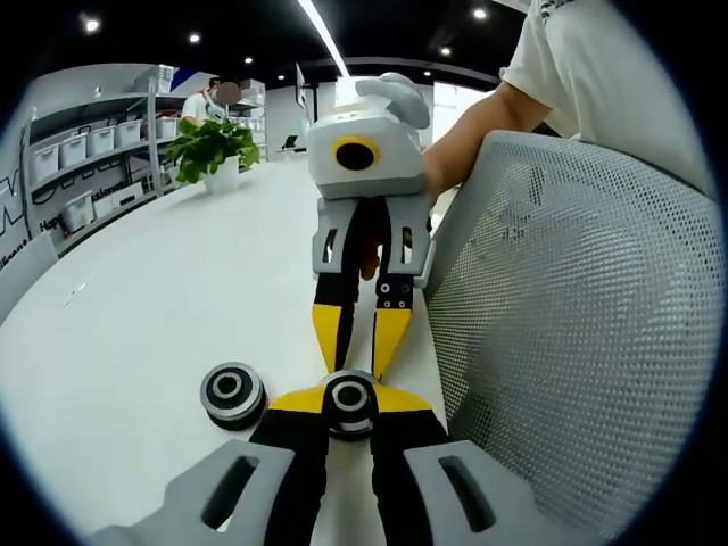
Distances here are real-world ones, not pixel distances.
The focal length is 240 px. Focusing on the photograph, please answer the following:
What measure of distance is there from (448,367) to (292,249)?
24.3 centimetres

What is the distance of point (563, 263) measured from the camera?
4.67 inches

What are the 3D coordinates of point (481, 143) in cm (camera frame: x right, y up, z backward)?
(14.8, 16.5, -23.5)

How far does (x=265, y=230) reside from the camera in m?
0.38

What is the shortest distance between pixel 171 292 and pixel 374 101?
11.54 inches

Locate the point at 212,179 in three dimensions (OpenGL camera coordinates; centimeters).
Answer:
(-51.7, 34.6, -67.4)

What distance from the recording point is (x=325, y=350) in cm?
15.3

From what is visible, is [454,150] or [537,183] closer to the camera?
[537,183]

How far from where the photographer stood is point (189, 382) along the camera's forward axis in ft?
0.44

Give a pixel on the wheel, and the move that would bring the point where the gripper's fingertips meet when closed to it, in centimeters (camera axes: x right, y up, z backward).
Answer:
(350,405), offset (-0.9, -1.0, -0.2)

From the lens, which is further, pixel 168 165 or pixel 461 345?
pixel 168 165

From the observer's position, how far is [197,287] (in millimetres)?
239

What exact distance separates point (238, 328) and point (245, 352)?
0.102 feet

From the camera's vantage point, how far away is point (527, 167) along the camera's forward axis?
16.4cm

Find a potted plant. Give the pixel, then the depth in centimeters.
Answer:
[217, 149], 61.1 centimeters

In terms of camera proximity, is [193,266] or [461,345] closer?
[461,345]

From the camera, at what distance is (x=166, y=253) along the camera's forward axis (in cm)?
32.4

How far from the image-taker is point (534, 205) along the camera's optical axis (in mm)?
153

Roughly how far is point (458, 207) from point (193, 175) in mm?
832
